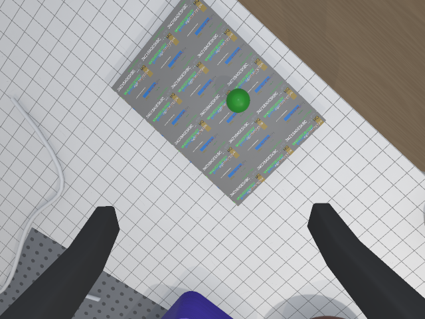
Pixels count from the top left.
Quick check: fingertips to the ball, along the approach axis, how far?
About 7.6 inches
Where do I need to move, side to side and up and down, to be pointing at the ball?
1.4 inches to the right, 0.1 inches up
